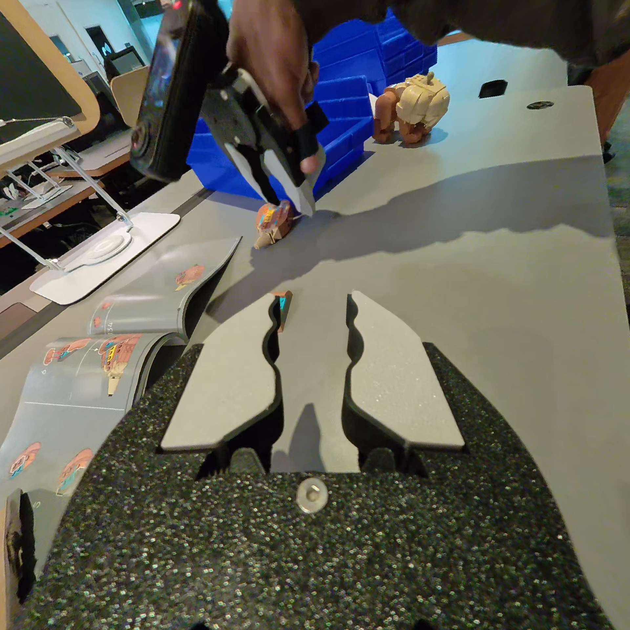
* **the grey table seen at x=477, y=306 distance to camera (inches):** 8.4
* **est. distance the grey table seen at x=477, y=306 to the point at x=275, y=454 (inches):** 7.5
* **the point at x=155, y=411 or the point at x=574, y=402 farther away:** point at x=574, y=402
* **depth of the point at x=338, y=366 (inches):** 8.2
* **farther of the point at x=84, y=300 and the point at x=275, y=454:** point at x=84, y=300
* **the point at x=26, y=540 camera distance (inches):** 6.9
